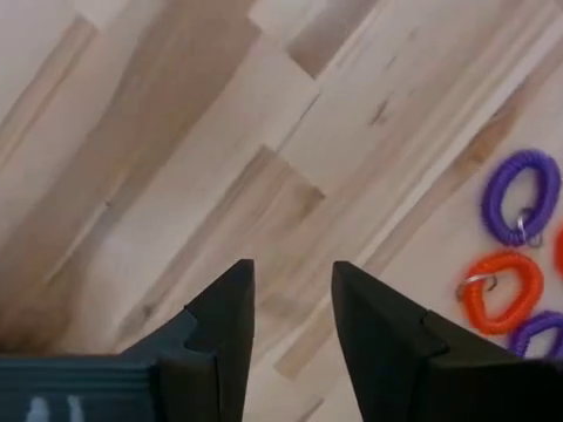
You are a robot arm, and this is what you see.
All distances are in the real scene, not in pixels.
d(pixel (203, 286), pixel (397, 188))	0.121 meters
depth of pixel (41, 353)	0.193 meters
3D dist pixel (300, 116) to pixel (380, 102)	0.044 meters
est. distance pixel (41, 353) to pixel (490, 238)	0.266 meters
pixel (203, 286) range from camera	0.205 meters
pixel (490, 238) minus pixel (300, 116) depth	0.044 meters
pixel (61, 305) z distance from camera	0.190 meters
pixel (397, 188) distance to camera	0.216 meters
